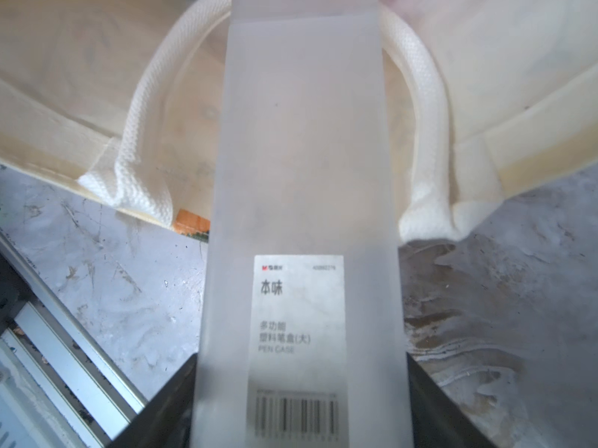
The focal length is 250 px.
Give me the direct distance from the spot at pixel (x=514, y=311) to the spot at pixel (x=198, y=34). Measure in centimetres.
27.8 centimeters.
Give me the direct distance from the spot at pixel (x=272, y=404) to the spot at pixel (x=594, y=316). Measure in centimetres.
25.8 centimeters.
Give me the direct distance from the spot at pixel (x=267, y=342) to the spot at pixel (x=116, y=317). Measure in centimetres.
22.6 centimeters.
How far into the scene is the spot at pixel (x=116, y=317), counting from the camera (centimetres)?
23.5 centimeters.
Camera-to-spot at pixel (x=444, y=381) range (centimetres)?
19.5 centimeters.
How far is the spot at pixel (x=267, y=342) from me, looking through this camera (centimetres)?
8.2 centimeters.
